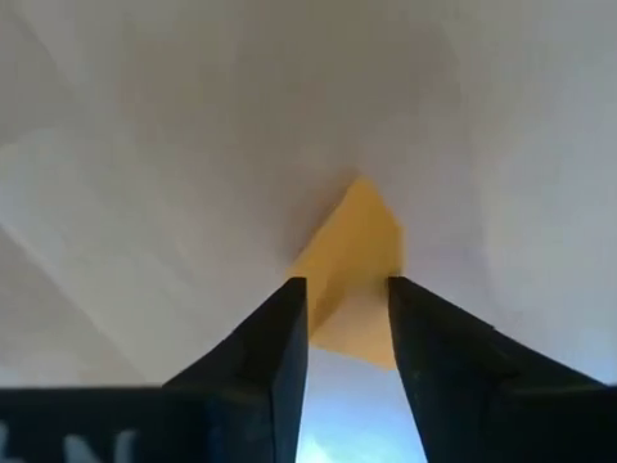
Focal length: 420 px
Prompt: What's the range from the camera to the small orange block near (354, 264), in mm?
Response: About 131 millimetres.

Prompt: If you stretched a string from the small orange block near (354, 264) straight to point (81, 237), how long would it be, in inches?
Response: About 3.3 inches.

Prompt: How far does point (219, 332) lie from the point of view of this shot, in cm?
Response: About 15.1 centimetres.

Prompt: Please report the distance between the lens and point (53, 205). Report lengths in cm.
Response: About 11.9 centimetres.

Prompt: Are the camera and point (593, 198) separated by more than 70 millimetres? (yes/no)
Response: Yes.

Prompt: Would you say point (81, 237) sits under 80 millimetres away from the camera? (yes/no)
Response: No.

